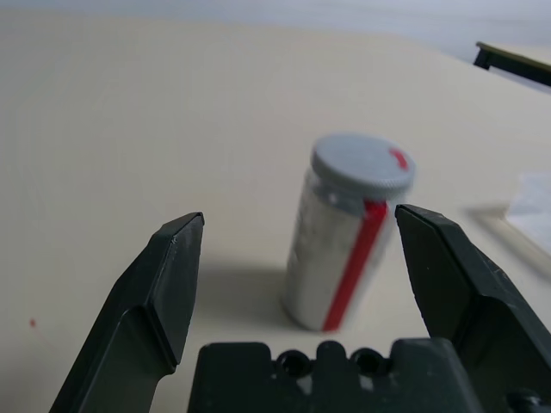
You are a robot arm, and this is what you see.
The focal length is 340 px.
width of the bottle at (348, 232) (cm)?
4.6
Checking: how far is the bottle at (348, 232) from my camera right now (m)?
0.158
